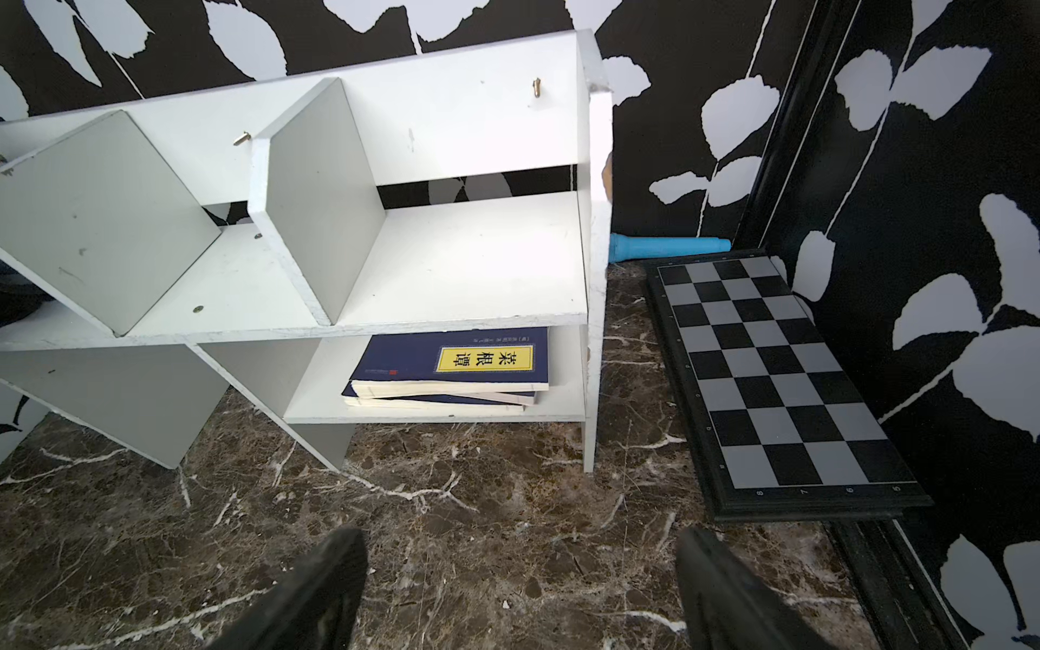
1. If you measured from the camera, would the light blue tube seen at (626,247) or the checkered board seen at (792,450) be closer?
the checkered board
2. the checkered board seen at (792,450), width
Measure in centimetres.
20.4 centimetres
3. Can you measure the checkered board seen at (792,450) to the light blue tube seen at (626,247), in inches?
14.5 inches
